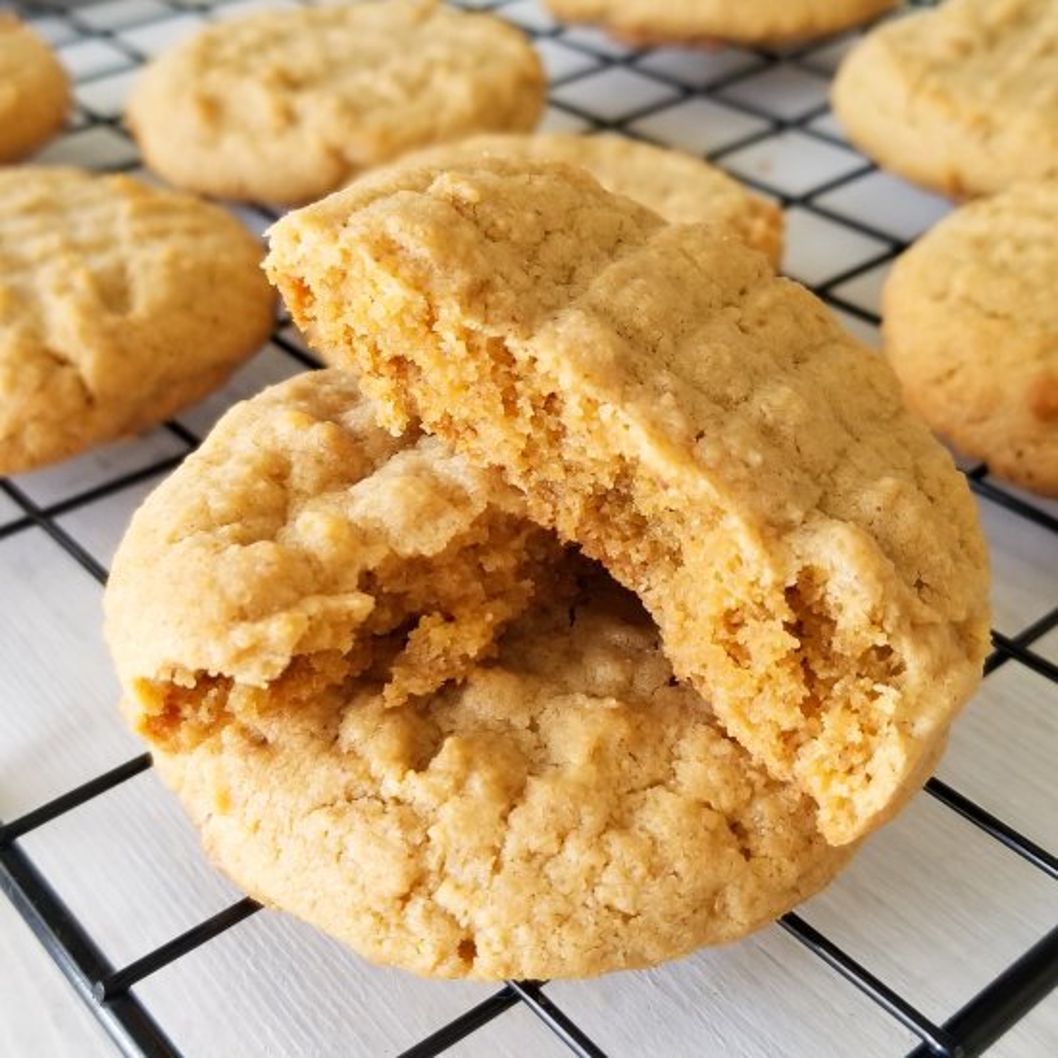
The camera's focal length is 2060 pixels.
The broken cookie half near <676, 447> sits 0.17 metres from the camera.
